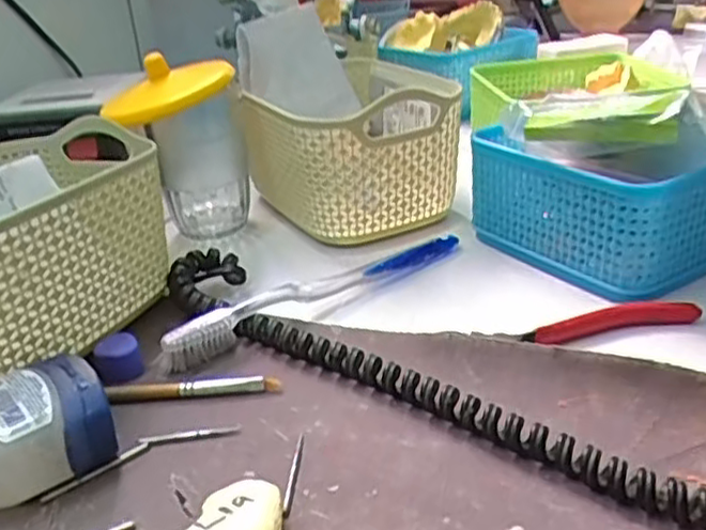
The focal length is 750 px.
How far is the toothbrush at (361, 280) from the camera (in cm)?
39.7
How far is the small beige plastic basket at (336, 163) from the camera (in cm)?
50.9
